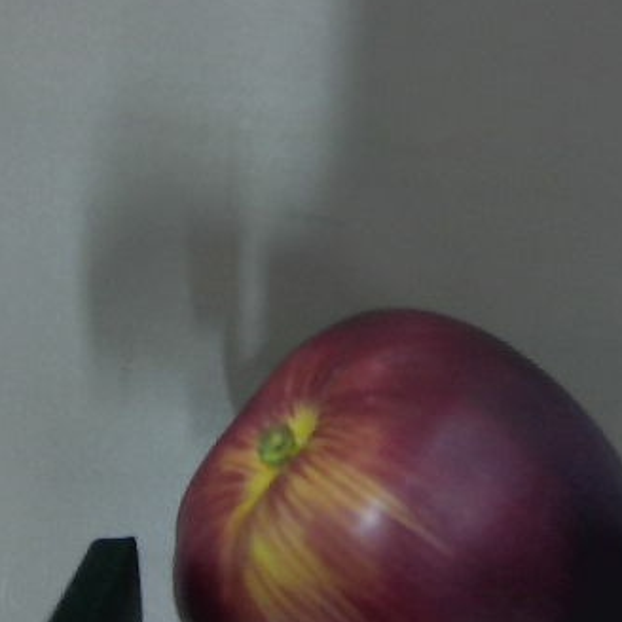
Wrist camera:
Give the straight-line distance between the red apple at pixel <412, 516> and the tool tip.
3.8 centimetres, roughly.
